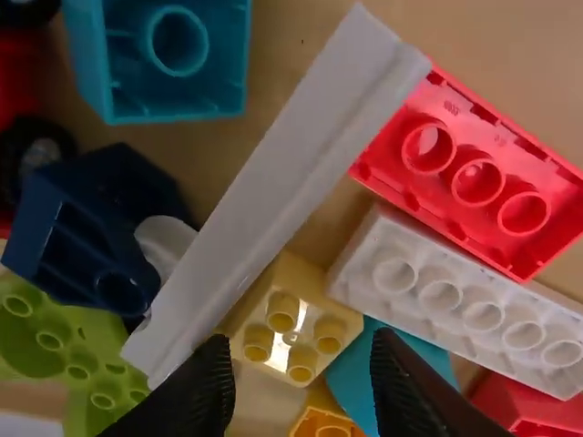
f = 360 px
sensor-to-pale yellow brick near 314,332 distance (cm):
11.0
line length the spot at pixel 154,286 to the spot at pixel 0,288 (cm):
7.0
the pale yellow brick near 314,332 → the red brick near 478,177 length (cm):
6.5
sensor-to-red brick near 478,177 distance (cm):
9.3
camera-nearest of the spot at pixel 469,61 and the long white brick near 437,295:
spot at pixel 469,61
